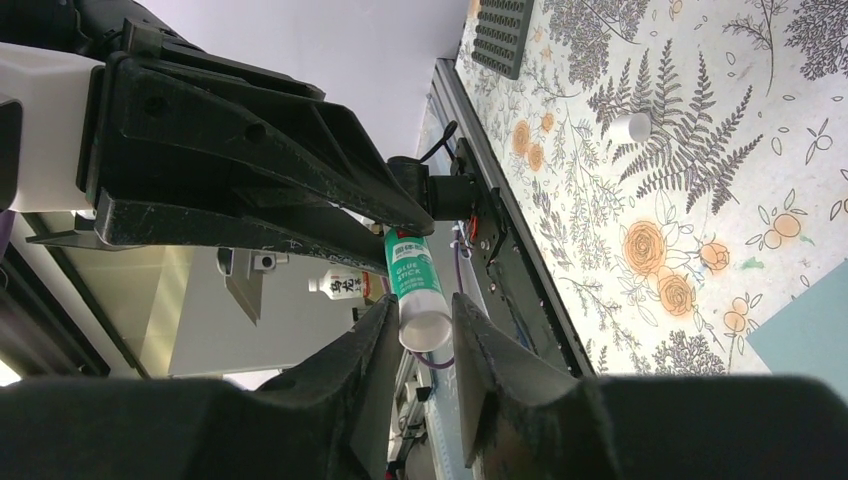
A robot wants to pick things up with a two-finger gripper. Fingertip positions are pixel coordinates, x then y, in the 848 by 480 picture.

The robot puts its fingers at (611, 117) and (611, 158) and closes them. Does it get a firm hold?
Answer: No

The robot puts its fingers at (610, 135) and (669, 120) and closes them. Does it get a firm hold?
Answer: Yes

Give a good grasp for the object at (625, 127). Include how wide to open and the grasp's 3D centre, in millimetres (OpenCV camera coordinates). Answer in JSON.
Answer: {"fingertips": [[638, 108], [638, 152]], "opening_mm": 31, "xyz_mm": [149, -81, 305]}

